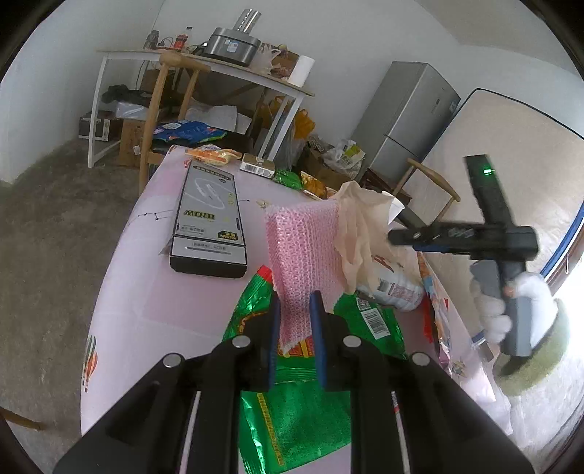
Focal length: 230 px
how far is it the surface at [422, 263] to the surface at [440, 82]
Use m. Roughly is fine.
2.19 m
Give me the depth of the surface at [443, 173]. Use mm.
It's roughly 1517 mm from the lens.
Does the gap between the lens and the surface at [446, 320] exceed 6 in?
yes
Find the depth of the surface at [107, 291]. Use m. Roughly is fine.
Estimated at 0.16 m.
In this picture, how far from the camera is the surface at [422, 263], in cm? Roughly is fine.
The depth is 30 cm.
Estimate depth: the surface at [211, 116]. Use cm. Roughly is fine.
The camera is 130 cm from the surface at [211, 116].
